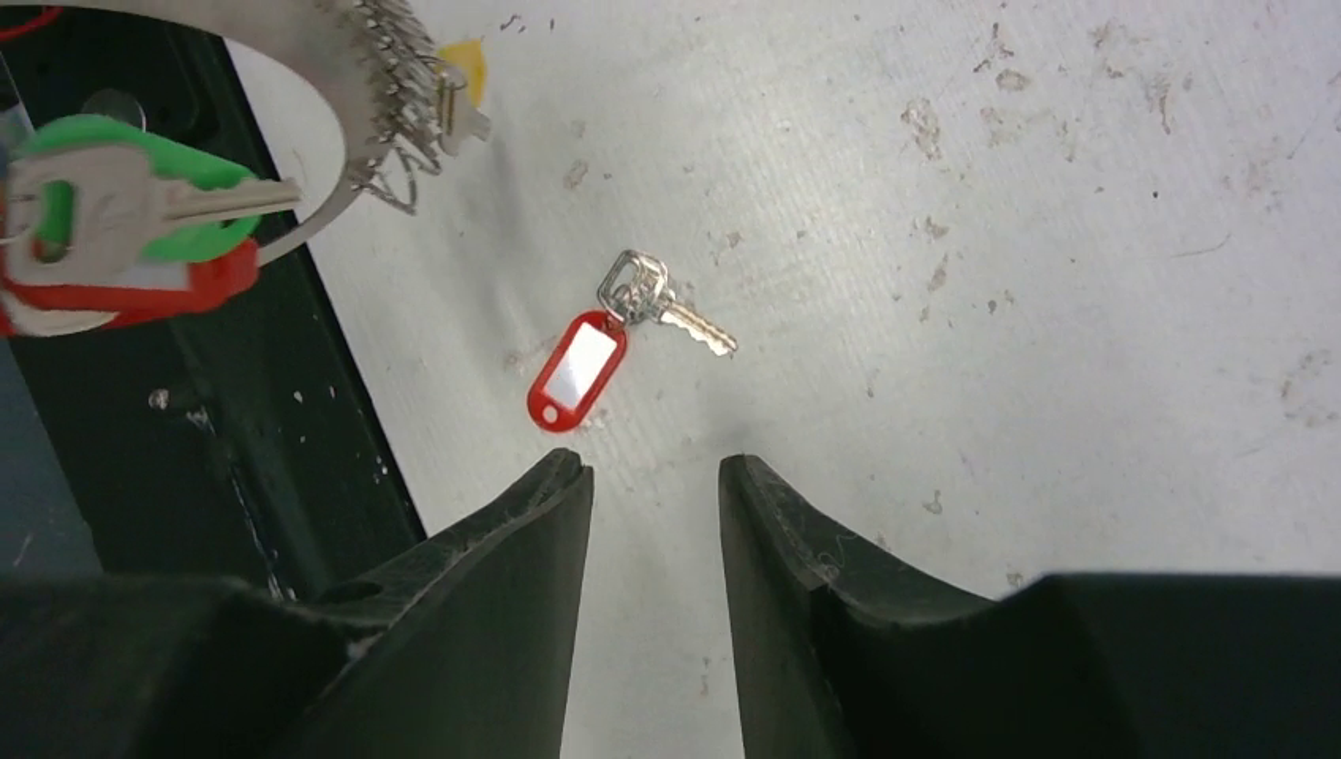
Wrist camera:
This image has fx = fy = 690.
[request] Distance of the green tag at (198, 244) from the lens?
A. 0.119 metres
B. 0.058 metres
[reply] A
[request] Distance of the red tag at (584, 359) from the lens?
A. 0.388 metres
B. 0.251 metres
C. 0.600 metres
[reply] B
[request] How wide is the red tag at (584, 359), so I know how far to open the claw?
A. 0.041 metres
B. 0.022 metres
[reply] B
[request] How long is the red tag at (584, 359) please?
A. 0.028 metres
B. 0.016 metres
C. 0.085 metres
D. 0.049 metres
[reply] D
